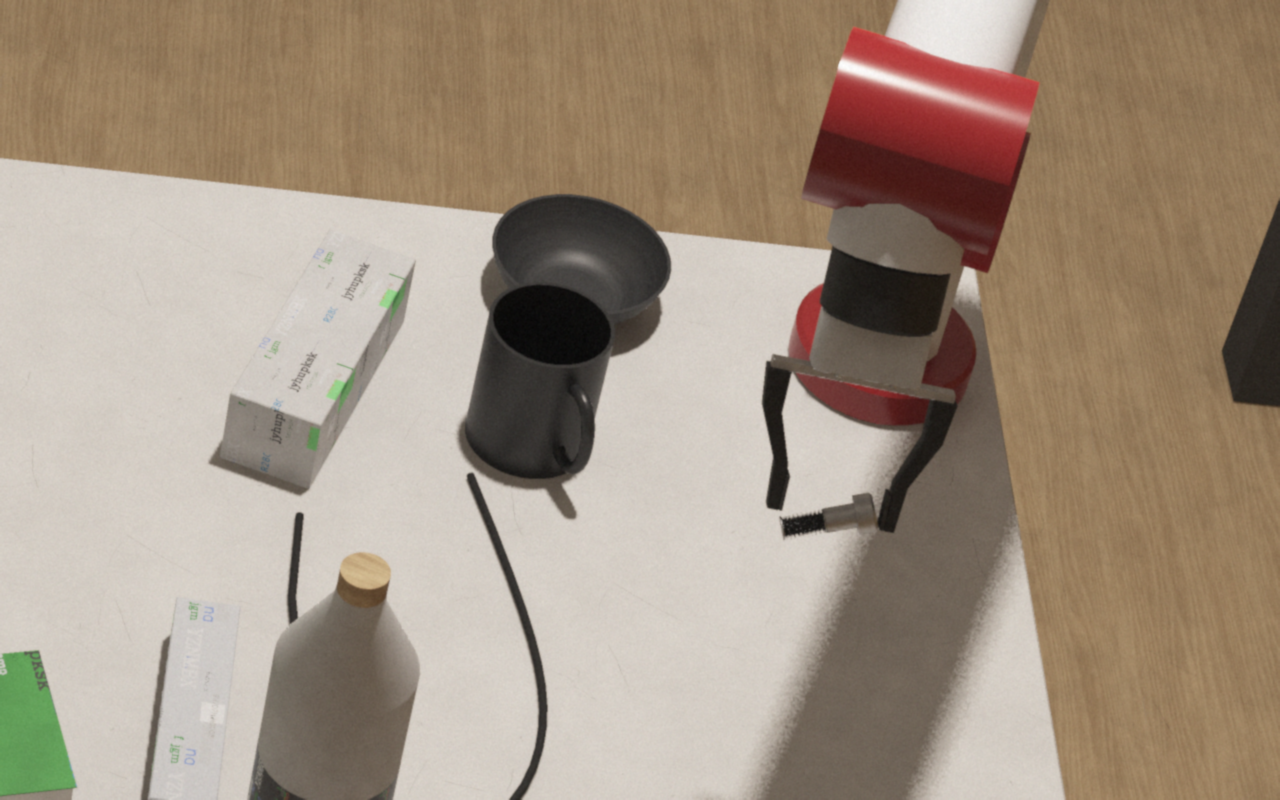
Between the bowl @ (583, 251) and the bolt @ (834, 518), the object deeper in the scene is the bowl.
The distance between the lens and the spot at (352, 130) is 14.3 feet.
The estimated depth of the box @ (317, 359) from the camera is 9.3 feet.
